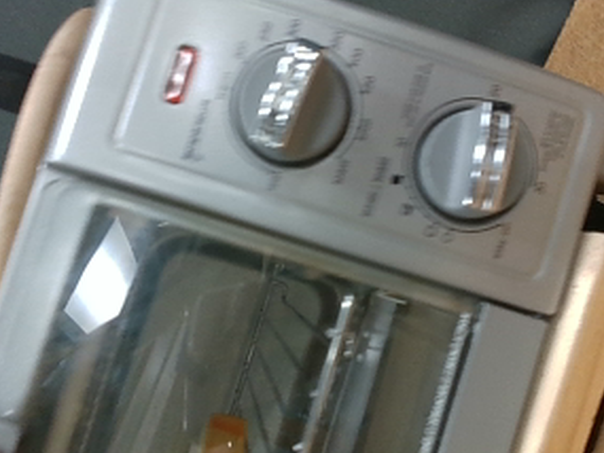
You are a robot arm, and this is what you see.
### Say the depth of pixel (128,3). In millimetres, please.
215 mm

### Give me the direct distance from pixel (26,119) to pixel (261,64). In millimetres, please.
111 mm

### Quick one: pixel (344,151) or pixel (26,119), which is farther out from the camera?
Pixel (26,119)

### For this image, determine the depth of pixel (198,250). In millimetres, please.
217 mm

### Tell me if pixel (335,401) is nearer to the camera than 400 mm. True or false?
True

